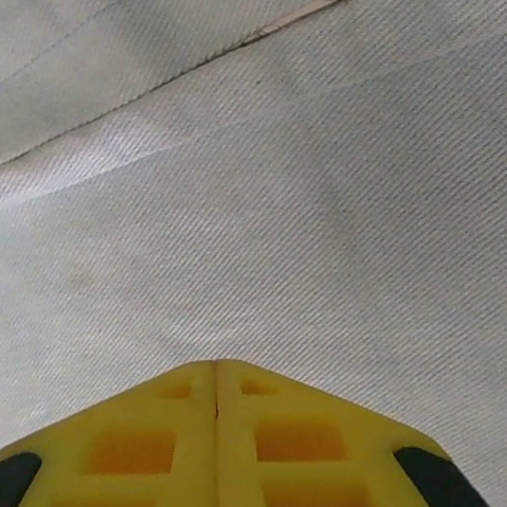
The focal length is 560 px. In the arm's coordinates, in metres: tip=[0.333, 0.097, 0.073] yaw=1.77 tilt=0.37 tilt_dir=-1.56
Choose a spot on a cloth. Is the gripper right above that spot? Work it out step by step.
Cloth: pixel (176, 187)
Going straight down, the gripper lands at: (297, 229)
Error right in the image ~ -0.033 m
Error up in the image ~ 0.008 m
Image right, in the arm's axes = (cos(yaw), sin(yaw)) = (cos(1.77), sin(1.77)) = (-0.198, 0.980)
Image up, in the arm's axes = (-sin(yaw), cos(yaw)) = (-0.980, -0.198)
Move = error right * image right + error up * image up = -0.033 * (-0.198, 0.980) + 0.008 * (-0.980, -0.198) = (-0.001, -0.034) m
Target = tip + move = (0.333, 0.097) + (-0.001, -0.034) = (0.332, 0.063) m
Distance to move = sqrt((-0.001)**2 + (-0.034)**2) = 0.034 m
Lined up (within 0.02 m)? 0.034 >= 0.02, so no
